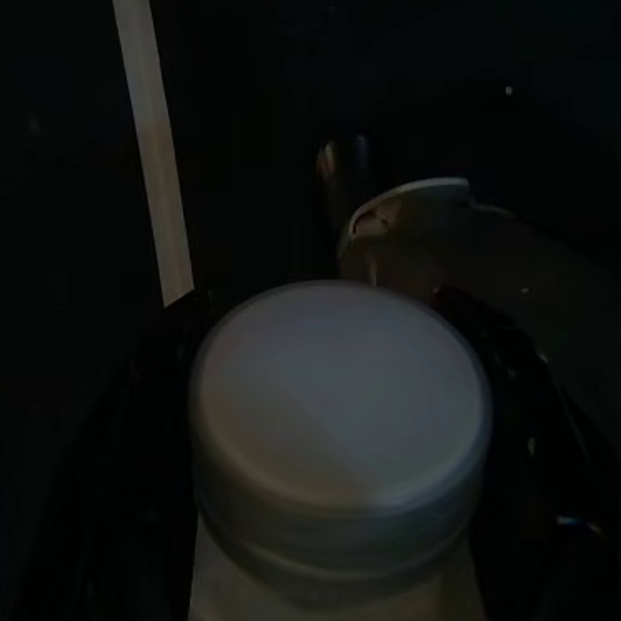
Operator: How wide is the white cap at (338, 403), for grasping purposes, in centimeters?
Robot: 3.2 cm.
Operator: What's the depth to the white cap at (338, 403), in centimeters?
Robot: 7.4 cm.
